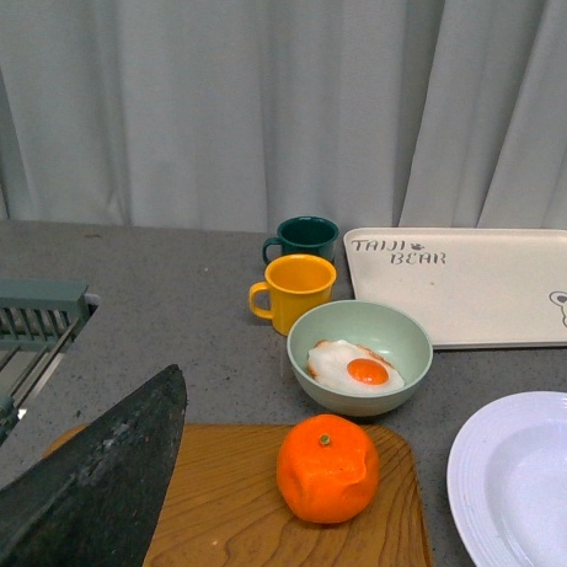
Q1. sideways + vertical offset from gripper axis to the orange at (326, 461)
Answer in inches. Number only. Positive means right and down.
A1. -0.8, 7.7

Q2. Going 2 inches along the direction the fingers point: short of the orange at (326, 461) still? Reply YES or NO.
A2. YES

